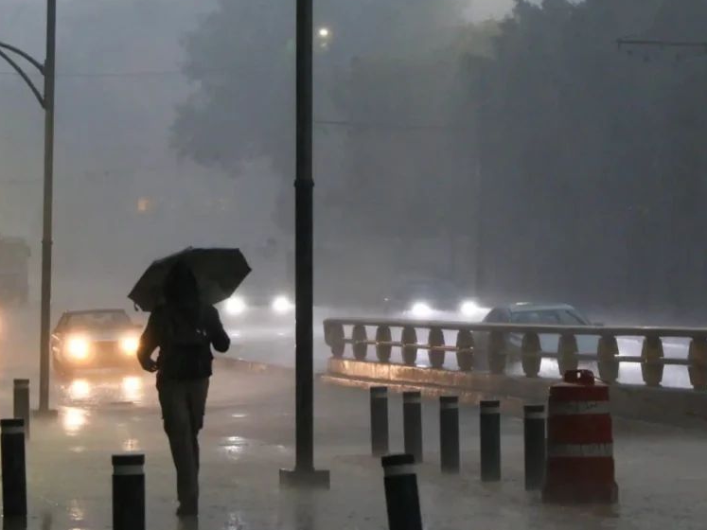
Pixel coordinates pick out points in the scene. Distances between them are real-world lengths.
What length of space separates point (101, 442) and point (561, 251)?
49.2 metres

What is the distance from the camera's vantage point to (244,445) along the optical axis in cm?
2025

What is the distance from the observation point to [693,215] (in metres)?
60.7

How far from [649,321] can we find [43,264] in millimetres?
37413

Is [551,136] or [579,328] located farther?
[551,136]

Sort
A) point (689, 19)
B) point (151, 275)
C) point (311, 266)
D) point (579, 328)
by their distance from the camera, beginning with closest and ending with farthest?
point (151, 275) < point (311, 266) < point (579, 328) < point (689, 19)

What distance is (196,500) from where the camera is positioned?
1245 cm

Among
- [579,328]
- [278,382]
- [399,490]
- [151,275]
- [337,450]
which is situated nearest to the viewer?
[399,490]

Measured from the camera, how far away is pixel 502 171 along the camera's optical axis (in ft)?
229

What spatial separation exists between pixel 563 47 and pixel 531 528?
57.1 m

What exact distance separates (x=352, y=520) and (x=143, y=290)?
2.36m

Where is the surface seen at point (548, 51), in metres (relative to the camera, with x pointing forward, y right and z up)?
(68.55, 8.05, 8.81)

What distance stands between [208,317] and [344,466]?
474 cm

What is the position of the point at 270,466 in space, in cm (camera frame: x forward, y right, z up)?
(1713, -85, -206)

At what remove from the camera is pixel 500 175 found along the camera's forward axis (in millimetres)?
69916

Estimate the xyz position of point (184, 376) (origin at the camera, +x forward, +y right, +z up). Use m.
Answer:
(12.51, -1.27, -0.83)

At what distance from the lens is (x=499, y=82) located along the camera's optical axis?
7085 cm

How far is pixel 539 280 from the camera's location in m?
69.7

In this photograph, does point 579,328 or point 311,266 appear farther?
point 579,328

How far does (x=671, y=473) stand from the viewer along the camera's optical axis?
15.6 m

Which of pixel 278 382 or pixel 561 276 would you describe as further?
pixel 561 276

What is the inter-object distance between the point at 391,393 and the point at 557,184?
37.7 m

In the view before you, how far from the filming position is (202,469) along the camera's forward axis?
1656cm
